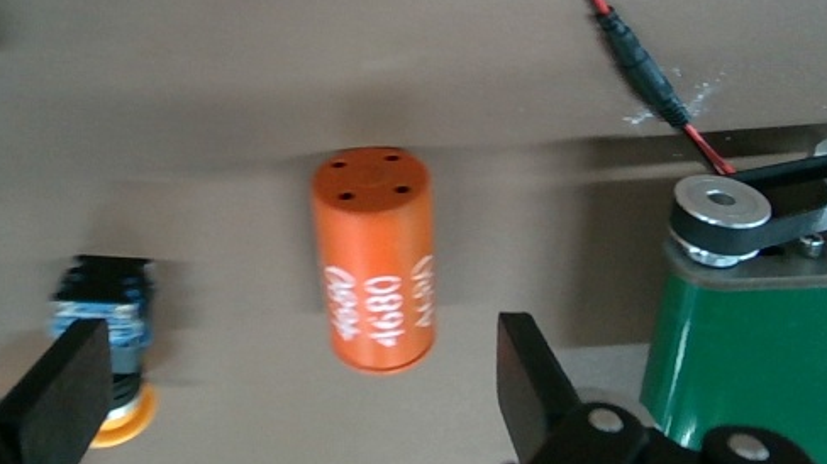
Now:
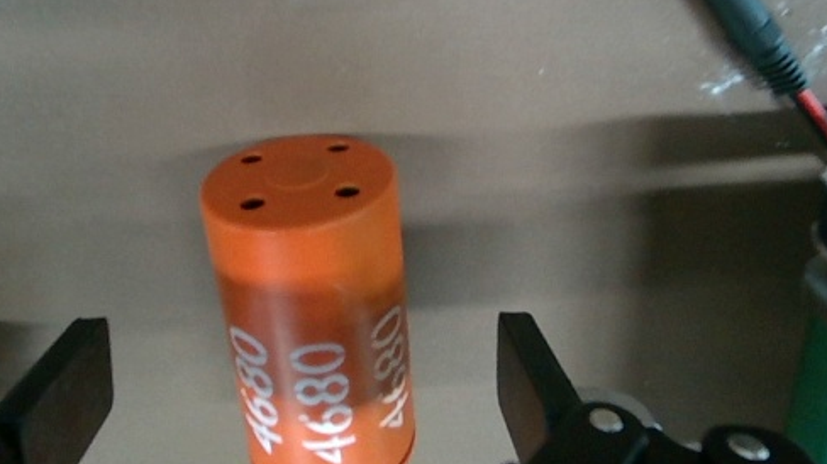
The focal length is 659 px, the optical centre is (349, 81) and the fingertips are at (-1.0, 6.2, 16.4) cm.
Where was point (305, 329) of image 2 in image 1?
[376, 269]
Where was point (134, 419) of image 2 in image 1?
[255, 319]
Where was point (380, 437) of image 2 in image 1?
[415, 332]
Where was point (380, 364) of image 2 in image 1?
[417, 289]
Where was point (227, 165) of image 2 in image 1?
[325, 167]
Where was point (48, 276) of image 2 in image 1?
[197, 232]
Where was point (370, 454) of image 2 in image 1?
[408, 342]
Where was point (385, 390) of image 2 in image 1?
[419, 304]
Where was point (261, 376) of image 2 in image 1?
[346, 295]
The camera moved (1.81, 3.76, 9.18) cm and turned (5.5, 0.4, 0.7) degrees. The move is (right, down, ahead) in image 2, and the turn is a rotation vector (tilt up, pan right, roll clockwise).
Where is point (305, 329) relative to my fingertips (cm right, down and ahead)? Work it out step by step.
Match in image 1: (376, 269)
Lens distortion: small
Corrected for the turn = (376, 269) rotated by (-5.5, -0.4, -0.7) degrees = (375, 339)
Parallax in x = 375 - 305 = 70 px
Pixels from centre = 375 - 349 = 26 px
Depth = (focal length * move right - pixels from centre * move ahead) / parallax = (659 * 1.81 - 26 * 9.18) / 70 = (1192.79 - 238.68) / 70 = 954.11 / 70 = 13.6 cm
Right of the camera = (x - centre x) * depth / focal length = (305 - 349) * 13.6 / 659 = -0.9 cm
Down from the camera = (y - centre y) * depth / focal length = (329 - 81) * 13.6 / 659 = 5.1 cm
Offset = (right, down, depth) - fingertips = (-0.9, 5.1, 13.6) - (-1.0, 6.2, 16.4) = (0.1, -1.1, -2.8) cm
If I closed now, would that point be between the fingertips? maybe
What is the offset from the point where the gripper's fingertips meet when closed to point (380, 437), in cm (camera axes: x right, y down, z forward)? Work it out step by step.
Match in image 1: (415, 332)
Lens distortion: small
Corrected for the turn = (415, 332) rotated by (-5.5, -0.4, -0.7) degrees = (417, 406)
Parallax in x = 417 - 380 = 37 px
Pixels from centre = 417 - 349 = 68 px
Depth = (focal length * move right - pixels from centre * move ahead) / parallax = (659 * 1.81 - 68 * 9.18) / 37 = (1192.79 - 624.24) / 37 = 568.55 / 37 = 15.4 cm
Right of the camera = (x - centre x) * depth / focal length = (380 - 349) * 15.4 / 659 = 0.7 cm
Down from the camera = (y - centre y) * depth / focal length = (437 - 81) * 15.4 / 659 = 8.3 cm
Offset = (right, down, depth) - fingertips = (0.7, 8.3, 15.4) - (-1.0, 6.2, 16.4) = (1.7, 2.1, -1.0) cm
If I closed now, would that point be between the fingertips? no
